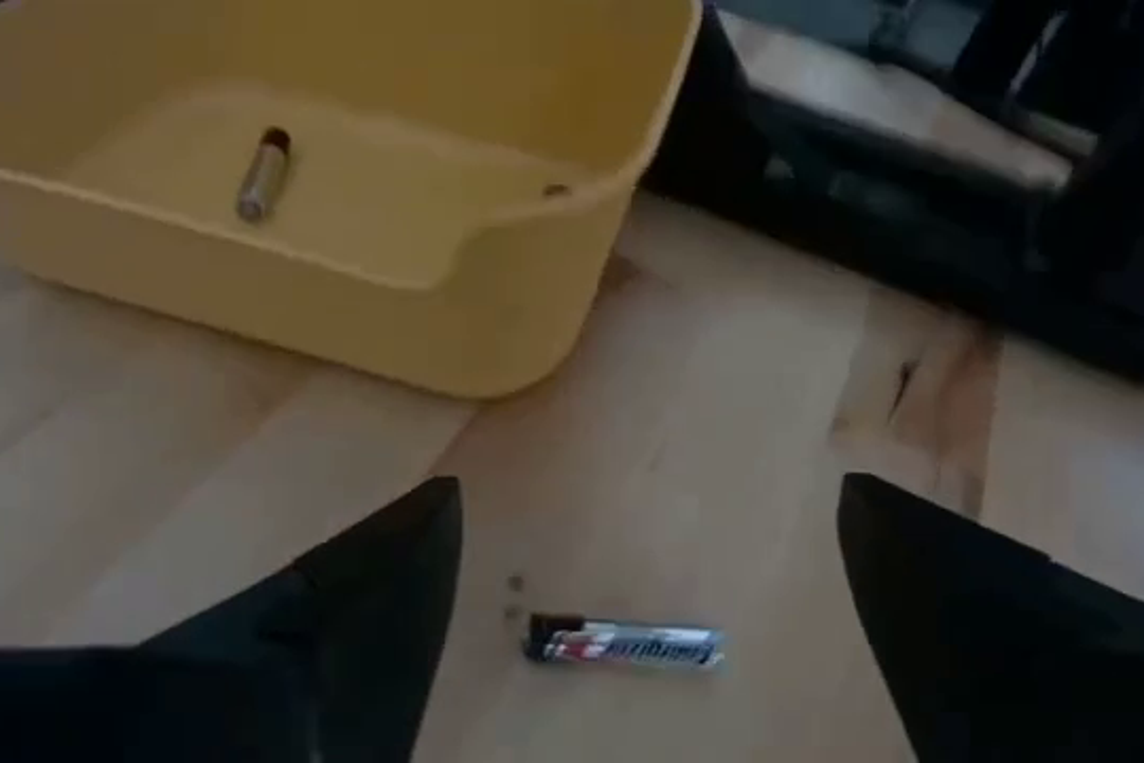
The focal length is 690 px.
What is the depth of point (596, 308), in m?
0.230
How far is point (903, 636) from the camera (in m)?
0.085
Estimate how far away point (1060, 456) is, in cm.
21.2
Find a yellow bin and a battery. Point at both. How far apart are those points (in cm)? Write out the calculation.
Yellow bin: pixel (471, 109), depth ≈ 26.1 cm
Battery: pixel (566, 636), depth ≈ 15.4 cm
Gap in the image plane ≈ 16.5 cm
Depth gap = 26.1 - 15.4 = 10.7 cm
Total distance = √(gap in the image plane² + depth gap²) = √(16.5² + 10.7²) = 19.7 cm
